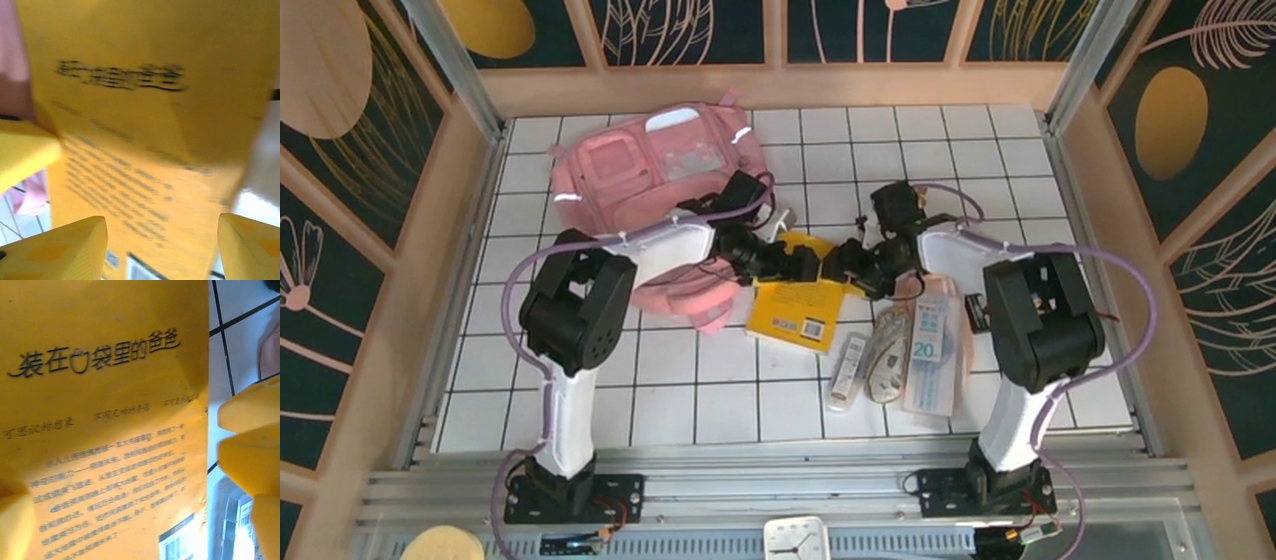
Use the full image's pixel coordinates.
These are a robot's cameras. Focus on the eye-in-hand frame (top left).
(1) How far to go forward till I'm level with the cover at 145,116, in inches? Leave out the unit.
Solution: 1.3
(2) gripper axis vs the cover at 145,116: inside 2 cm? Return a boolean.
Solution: False
